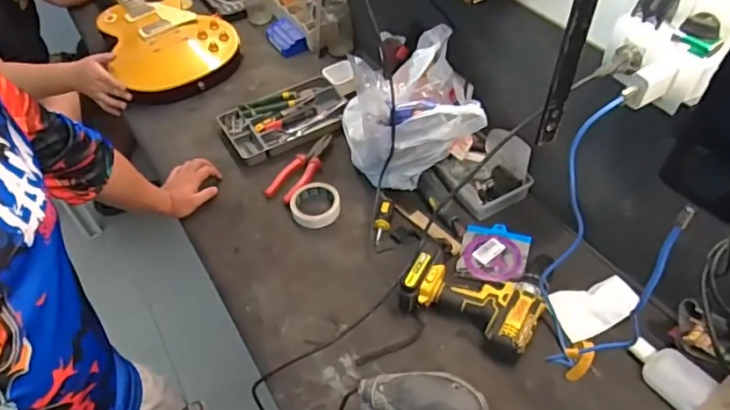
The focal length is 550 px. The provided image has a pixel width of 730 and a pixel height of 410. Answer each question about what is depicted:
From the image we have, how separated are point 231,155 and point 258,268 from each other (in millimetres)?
306

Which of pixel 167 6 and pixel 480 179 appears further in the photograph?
pixel 167 6

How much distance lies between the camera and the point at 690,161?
455mm

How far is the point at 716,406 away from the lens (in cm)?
73.8

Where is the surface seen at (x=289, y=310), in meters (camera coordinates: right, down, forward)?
(-0.129, 0.179, 0.923)

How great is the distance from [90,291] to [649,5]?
190.1cm

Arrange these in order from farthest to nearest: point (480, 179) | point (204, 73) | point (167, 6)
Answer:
1. point (167, 6)
2. point (204, 73)
3. point (480, 179)

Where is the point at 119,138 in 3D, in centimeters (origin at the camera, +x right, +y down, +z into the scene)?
(-74.3, -20.1, 163.0)

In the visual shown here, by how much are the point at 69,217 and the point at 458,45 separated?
156.3cm

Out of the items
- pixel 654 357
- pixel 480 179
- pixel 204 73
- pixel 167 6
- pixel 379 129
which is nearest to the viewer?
pixel 654 357

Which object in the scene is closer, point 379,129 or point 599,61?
point 599,61

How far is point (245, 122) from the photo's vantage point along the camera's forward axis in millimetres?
1220

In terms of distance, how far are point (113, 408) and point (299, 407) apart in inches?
12.01

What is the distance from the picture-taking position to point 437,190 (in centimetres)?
104.5

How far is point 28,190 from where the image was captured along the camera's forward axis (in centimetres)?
64.3

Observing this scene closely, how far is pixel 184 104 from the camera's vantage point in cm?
133.8

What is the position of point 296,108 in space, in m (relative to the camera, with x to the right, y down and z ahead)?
(-0.160, -0.222, 1.271)

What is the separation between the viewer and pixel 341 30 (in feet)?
4.574

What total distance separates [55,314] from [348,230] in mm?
513

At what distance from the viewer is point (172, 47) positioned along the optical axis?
1385 millimetres

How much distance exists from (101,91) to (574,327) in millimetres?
1160

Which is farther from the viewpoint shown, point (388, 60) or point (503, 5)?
point (388, 60)

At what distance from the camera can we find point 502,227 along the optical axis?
3.270 ft
